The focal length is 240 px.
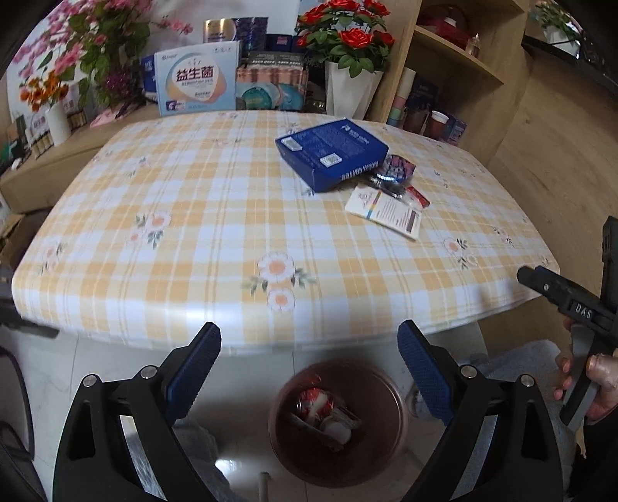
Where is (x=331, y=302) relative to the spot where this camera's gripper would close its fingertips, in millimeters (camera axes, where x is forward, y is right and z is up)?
(101, 24, -11)

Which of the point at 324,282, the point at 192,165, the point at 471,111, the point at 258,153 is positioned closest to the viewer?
the point at 324,282

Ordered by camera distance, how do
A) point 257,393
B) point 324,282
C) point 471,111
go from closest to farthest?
point 324,282 → point 257,393 → point 471,111

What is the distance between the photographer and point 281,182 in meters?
0.34

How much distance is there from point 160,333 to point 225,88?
27.03 inches

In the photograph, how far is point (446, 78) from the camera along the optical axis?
69.7cm

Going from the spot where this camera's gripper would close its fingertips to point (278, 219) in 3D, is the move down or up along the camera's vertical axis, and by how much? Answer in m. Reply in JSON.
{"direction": "up", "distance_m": 0.081}

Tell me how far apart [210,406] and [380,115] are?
3.216 ft

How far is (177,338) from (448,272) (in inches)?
13.12

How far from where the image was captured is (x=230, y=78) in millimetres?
525

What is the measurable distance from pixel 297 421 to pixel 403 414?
24.2 centimetres

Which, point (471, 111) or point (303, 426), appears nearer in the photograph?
point (303, 426)

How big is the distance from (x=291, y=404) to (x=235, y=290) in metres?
0.43

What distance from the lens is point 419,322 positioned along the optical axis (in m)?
0.24

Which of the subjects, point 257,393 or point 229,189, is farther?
point 257,393

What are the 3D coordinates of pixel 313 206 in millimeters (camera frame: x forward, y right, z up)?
(316, 9, 67)

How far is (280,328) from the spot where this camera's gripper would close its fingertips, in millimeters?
95

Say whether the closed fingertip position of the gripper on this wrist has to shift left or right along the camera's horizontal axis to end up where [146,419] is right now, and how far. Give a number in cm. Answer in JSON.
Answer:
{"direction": "left", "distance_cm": 4.6}

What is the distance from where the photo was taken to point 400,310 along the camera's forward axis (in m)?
0.24

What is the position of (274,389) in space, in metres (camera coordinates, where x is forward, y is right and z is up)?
(0.585, -0.093, -0.371)

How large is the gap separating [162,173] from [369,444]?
673 mm

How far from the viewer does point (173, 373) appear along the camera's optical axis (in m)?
0.07

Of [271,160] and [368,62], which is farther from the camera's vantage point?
[368,62]

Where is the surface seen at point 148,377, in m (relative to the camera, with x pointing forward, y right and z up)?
(0.063, -0.056, -0.043)

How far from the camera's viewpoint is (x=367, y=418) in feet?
1.51

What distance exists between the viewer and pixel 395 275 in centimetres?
26.4

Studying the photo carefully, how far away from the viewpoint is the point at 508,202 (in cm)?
49.6
